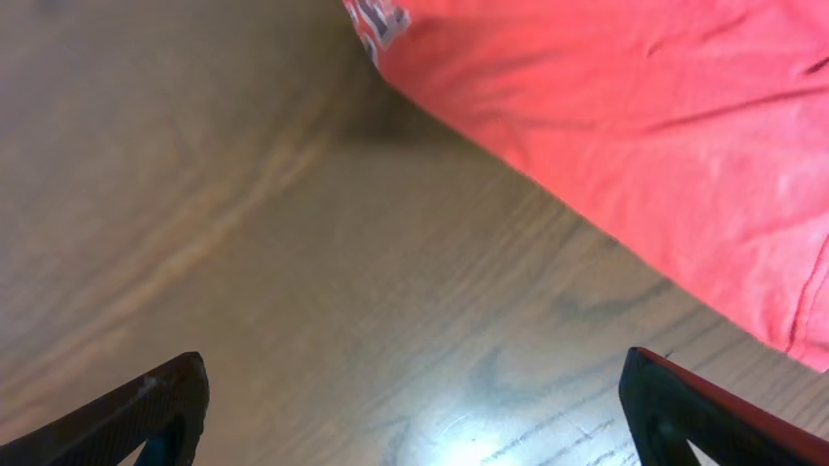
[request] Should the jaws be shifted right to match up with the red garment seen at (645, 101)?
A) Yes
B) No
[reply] A) Yes
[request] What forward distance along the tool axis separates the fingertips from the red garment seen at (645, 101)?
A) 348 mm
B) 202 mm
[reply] B) 202 mm
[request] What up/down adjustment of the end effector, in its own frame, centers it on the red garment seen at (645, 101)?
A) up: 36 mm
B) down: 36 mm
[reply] A) up: 36 mm
